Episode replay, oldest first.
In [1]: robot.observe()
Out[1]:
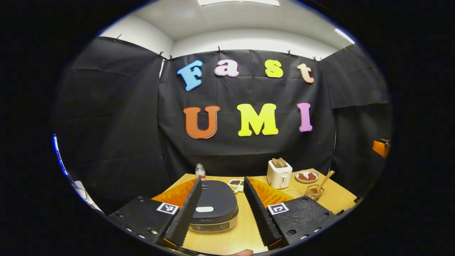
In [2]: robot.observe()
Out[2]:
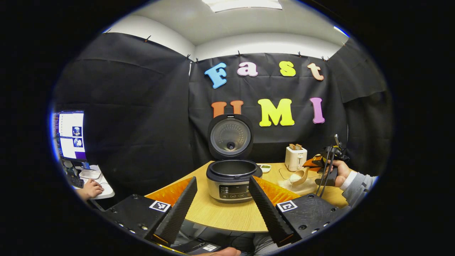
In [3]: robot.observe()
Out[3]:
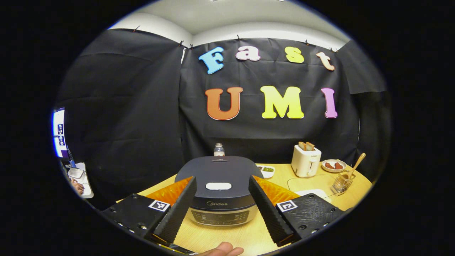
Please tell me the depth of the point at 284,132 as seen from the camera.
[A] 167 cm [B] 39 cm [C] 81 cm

C

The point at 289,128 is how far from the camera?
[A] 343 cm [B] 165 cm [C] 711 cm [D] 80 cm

D

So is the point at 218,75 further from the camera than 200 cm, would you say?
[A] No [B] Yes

A

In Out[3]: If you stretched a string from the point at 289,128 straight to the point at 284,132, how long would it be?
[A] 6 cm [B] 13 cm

A

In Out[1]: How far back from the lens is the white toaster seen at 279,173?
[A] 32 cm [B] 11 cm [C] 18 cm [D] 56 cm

D

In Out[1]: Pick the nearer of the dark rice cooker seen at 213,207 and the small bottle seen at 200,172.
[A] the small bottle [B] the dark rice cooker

B

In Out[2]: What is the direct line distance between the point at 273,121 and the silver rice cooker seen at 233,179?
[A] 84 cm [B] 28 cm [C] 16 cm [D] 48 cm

A

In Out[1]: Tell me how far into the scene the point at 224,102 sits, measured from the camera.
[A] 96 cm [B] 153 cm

A

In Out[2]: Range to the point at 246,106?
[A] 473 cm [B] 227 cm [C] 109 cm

C

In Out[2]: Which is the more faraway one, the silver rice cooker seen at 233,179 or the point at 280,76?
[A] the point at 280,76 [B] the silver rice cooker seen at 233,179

A

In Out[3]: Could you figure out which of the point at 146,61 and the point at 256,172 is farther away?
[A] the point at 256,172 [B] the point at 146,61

B

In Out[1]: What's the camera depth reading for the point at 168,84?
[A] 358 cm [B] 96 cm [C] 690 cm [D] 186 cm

B

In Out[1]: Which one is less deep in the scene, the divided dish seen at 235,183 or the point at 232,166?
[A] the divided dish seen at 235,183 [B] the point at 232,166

A

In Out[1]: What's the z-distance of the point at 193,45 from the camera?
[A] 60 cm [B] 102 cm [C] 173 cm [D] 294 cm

B

